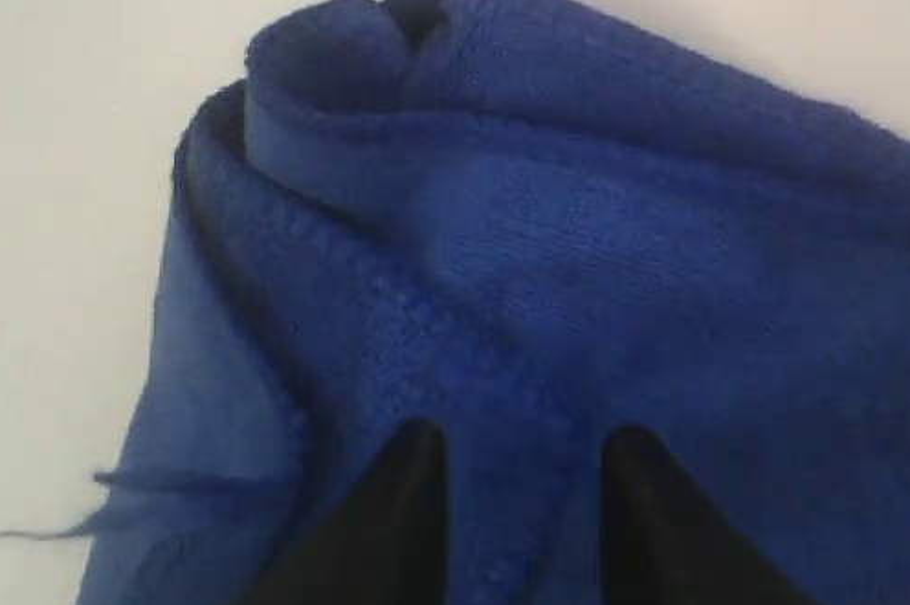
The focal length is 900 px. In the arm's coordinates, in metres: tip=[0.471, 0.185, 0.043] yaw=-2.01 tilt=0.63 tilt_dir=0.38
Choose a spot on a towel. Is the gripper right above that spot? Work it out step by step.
Towel: pixel (476, 208)
Going straight down, the gripper lands at: (598, 463)
Offset right in the picture ≈ -0.022 m
Offset up in the picture ≈ 0.043 m
Picture right, in the arm's axes = (cos(yaw), sin(yaw)) = (cos(-2.01), sin(-2.01)) = (-0.425, -0.905)
Picture up, in the arm's axes = (-sin(yaw), cos(yaw)) = (0.905, -0.425)
Move = offset right × picture right + offset up × picture up = -0.022 × (-0.425, -0.905) + 0.043 × (0.905, -0.425) = (0.048, 0.002) m
Target = tip + move = (0.471, 0.185) + (0.048, 0.002) = (0.519, 0.187) m
Distance to move = √(0.048² + 0.002²) = 0.048 m
Lined up (within 0.02 m)? 0.048 ≥ 0.02, so no
